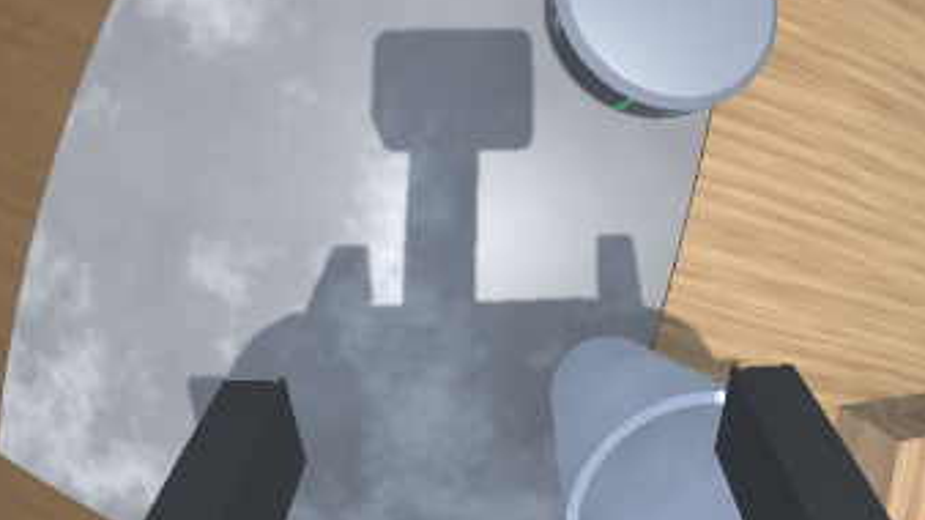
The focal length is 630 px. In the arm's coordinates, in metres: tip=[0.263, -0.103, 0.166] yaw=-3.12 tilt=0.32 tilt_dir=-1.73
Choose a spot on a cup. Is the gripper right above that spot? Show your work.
Cup: pixel (649, 483)
Going straight down, the gripper lands at: (482, 281)
Offset right in the picture ≈ 0.056 m
Offset up in the picture ≈ -0.068 m
Picture right, in the arm's axes = (cos(yaw), sin(yaw)) = (cos(-3.12), sin(-3.12)) = (-1.000, -0.022)
Picture up, in the arm's axes = (-sin(yaw), cos(yaw)) = (0.022, -1.000)
Move = offset right · picture right + offset up · picture up = 0.056 · (-1.000, -0.022) + (-0.068) · (0.022, -1.000) = (-0.057, 0.067) m
Target = tip + move = (0.263, -0.103) + (-0.057, 0.067) = (0.206, -0.036) m
Length of the move = √((-0.057)² + 0.067²) = 0.088 m
Lined up (within 0.02 m)? 0.088 ≥ 0.02, so no
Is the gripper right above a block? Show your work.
Block: pixel (923, 474)
Going straight down, the gripper lands at: (482, 281)
Offset right in the picture ≈ 0.178 m
Offset up in the picture ≈ -0.081 m
Picture right, in the arm's axes = (cos(yaw), sin(yaw)) = (cos(-3.12), sin(-3.12)) = (-1.000, -0.022)
Picture up, in the arm's axes = (-sin(yaw), cos(yaw)) = (0.022, -1.000)
Move = offset right · picture right + offset up · picture up = 0.178 · (-1.000, -0.022) + (-0.081) · (0.022, -1.000) = (-0.180, 0.077) m
Target = tip + move = (0.263, -0.103) + (-0.180, 0.077) = (0.083, -0.026) m
Length of the move = √((-0.180)² + 0.077²) = 0.196 m
Lined up (within 0.02 m)? 0.196 ≥ 0.02, so no
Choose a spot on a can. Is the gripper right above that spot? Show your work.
Can: pixel (660, 6)
Going straight down, the gripper lands at: (482, 281)
Offset right in the picture ≈ 0.063 m
Offset up in the picture ≈ 0.099 m
Picture right, in the arm's axes = (cos(yaw), sin(yaw)) = (cos(-3.12), sin(-3.12)) = (-1.000, -0.022)
Picture up, in the arm's axes = (-sin(yaw), cos(yaw)) = (0.022, -1.000)
Move = offset right · picture right + offset up · picture up = 0.063 · (-1.000, -0.022) + 0.099 · (0.022, -1.000) = (-0.061, -0.100) m
Target = tip + move = (0.263, -0.103) + (-0.061, -0.100) = (0.202, -0.203) m
Length of the move = √((-0.061)² + (-0.100)²) = 0.117 m
Lined up (within 0.02 m)? 0.117 ≥ 0.02, so no
